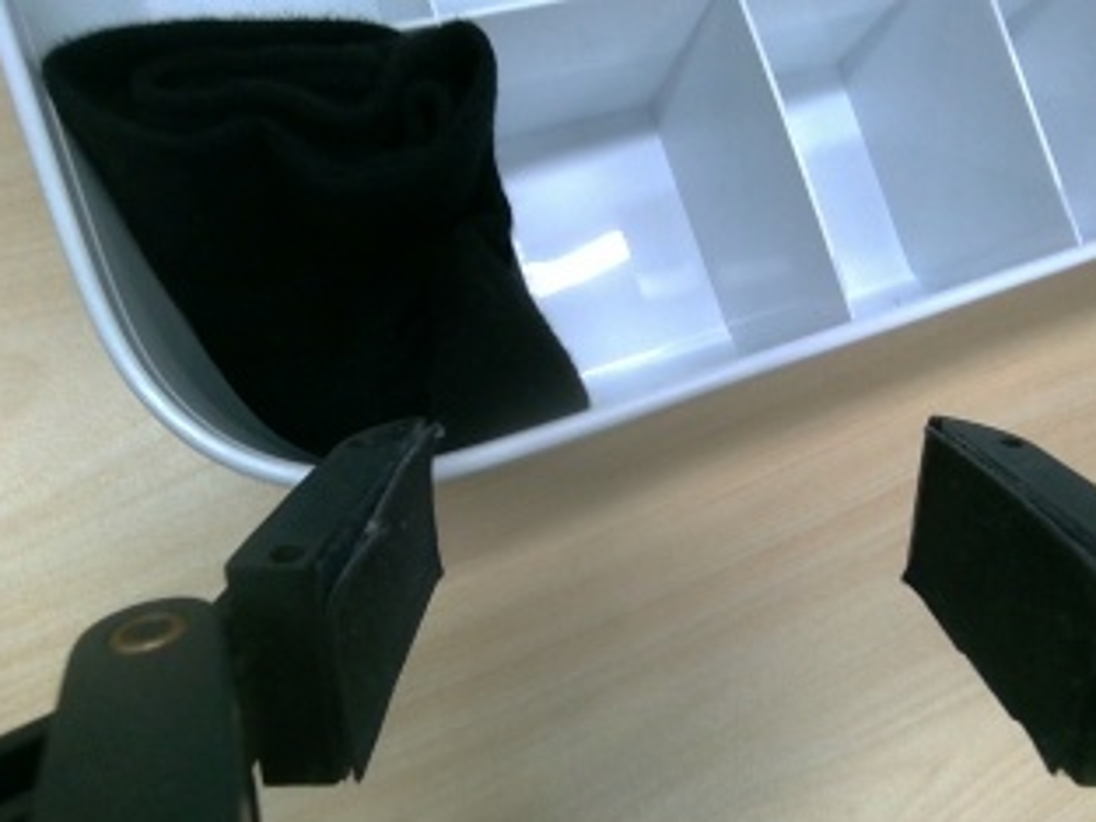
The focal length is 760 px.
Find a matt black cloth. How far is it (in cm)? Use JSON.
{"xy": [285, 138], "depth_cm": 11.2}
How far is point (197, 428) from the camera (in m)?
0.102
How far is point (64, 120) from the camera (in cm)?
10.4
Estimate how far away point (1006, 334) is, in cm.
23.2
